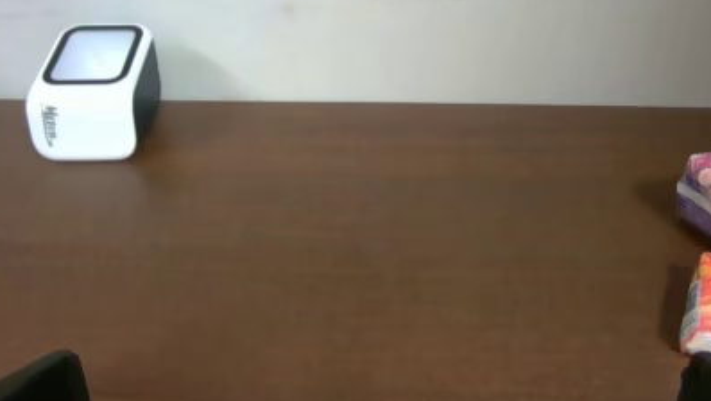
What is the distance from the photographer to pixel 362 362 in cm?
32.9

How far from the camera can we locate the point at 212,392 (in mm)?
313

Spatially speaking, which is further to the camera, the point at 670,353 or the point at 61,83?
the point at 61,83

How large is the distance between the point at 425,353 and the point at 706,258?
0.626ft

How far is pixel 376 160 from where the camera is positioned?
1.725ft

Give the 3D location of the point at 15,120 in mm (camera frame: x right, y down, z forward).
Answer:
(-345, -82, 595)

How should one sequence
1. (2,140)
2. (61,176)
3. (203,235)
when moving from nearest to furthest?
(203,235)
(61,176)
(2,140)

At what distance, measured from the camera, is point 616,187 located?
48.7 centimetres

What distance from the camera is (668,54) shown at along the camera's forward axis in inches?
23.62

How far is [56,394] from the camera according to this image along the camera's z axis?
90 mm

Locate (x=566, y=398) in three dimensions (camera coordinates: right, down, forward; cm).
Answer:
(11.1, 10.4, 30.6)

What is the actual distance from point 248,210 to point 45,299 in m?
0.150

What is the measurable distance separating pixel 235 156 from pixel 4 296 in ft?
0.714

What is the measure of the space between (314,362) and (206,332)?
6.9cm

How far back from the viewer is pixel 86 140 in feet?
1.670

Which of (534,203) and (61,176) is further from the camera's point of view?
(61,176)

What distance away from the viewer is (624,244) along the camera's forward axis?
1.372ft

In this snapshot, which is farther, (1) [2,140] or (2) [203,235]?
(1) [2,140]

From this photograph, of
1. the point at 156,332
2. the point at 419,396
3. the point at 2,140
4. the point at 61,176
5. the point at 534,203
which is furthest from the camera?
the point at 2,140

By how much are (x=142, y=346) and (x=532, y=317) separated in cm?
23.2

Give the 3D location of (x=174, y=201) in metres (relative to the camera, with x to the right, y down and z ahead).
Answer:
(-0.144, 0.000, 0.468)

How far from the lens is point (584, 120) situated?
1.961 ft

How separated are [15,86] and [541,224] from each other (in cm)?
56.8
